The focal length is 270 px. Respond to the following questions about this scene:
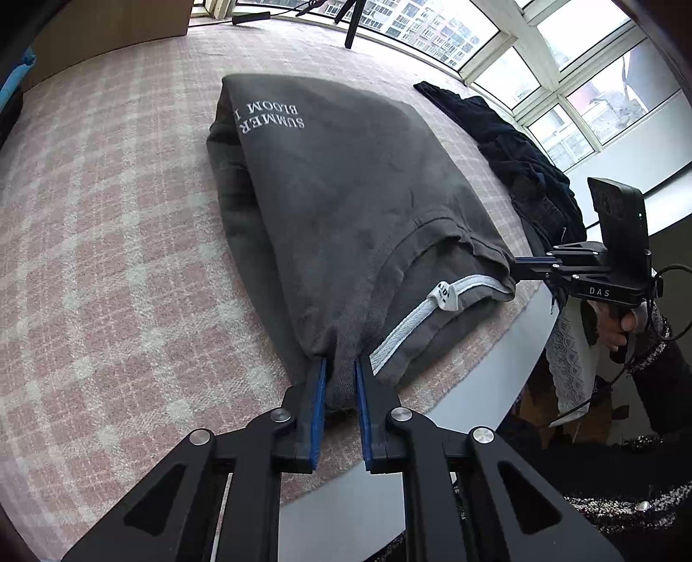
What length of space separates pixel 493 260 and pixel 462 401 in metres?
0.132

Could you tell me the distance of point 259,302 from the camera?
144mm

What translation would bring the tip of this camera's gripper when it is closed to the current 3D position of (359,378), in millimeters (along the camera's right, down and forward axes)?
(7, -1, -27)

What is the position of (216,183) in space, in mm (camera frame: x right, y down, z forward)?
(-88, -78, 162)

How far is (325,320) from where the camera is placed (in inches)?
5.00

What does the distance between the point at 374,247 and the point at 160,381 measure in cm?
14.2

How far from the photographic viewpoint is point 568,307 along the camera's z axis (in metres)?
0.825

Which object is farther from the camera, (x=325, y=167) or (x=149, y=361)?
(x=325, y=167)

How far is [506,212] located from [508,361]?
0.245 metres

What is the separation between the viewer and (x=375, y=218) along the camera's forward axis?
159mm

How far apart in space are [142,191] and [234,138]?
0.249ft

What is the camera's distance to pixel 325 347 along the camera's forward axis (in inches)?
4.81

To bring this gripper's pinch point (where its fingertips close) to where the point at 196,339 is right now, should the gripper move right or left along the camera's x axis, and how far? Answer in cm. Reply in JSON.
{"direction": "left", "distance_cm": 7.9}

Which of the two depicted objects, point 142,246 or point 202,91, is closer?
point 142,246

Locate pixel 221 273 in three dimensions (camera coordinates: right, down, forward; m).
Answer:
(-0.071, -0.012, 0.146)

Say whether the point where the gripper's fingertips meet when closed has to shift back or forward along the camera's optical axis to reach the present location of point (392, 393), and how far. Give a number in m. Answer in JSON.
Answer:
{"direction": "back", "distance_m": 0.039}

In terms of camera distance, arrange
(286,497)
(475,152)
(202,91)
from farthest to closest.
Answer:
(475,152)
(202,91)
(286,497)

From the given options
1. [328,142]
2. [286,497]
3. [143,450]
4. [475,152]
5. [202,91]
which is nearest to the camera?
[143,450]

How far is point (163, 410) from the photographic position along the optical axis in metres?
0.108

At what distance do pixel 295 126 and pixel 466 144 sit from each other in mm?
385

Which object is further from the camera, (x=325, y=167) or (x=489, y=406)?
(x=489, y=406)

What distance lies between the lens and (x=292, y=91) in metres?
0.148

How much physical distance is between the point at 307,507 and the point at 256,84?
27.7 centimetres

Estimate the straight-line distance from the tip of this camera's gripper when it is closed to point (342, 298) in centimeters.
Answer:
3.2

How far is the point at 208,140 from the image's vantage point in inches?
6.27

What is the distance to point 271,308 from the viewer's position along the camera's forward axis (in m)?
0.144

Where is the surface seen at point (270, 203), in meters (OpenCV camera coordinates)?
(-0.038, -0.048, 0.132)
